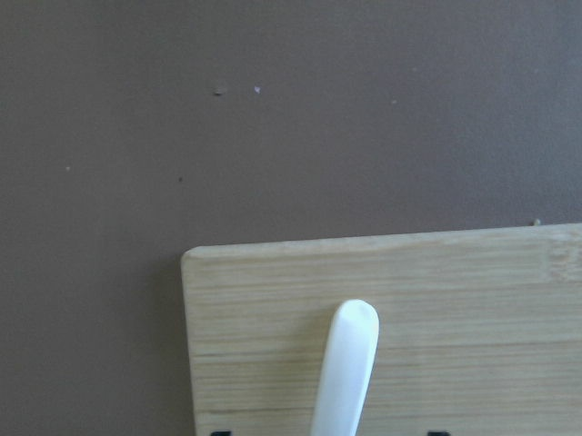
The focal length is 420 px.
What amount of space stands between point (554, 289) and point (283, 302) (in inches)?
3.95

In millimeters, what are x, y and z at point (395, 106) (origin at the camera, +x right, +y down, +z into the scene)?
(42, -44, 170)

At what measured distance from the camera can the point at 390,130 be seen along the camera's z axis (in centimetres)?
17.0

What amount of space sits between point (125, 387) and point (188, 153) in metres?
0.106

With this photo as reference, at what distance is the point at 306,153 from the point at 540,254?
0.315 feet

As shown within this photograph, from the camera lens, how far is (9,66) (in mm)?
178

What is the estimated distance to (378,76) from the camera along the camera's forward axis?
0.555 feet

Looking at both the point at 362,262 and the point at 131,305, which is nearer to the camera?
the point at 362,262

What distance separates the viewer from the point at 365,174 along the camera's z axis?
172mm

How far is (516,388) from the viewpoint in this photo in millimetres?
158

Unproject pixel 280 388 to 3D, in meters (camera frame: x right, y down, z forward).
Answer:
(-0.004, 0.067, 0.163)

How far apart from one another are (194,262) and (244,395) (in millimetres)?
55

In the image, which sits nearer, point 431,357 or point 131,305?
point 431,357

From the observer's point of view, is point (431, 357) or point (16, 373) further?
point (16, 373)

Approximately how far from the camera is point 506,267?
155 millimetres

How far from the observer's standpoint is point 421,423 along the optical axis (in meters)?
0.161

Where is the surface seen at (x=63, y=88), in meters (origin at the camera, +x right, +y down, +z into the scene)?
(-0.097, -0.054, 0.177)

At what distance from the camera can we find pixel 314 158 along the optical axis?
0.173 metres

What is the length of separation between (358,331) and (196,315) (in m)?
0.062

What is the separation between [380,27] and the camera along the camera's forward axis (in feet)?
0.550

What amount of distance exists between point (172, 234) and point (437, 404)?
0.126m
